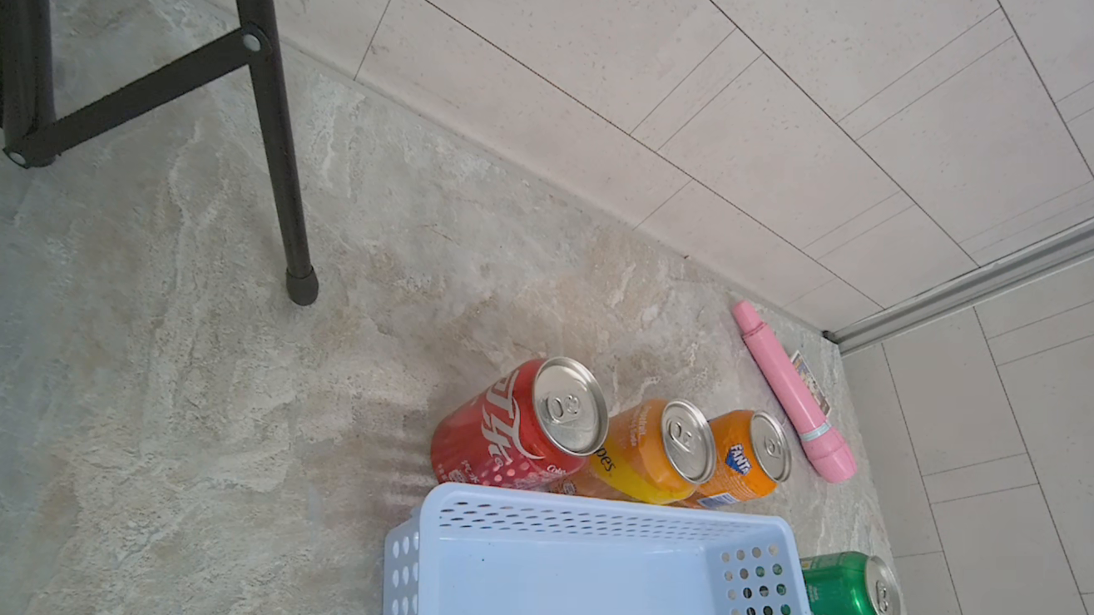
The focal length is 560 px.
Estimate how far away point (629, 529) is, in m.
0.409
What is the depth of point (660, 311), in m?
0.586
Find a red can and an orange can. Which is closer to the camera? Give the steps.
Red can: at (527, 430), depth ≈ 29.0 cm
Orange can: at (655, 458), depth ≈ 34.2 cm
Depths: 29.0 < 34.2
Answer: red can
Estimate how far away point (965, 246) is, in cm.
71.3
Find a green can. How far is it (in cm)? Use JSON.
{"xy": [855, 603], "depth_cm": 43.9}
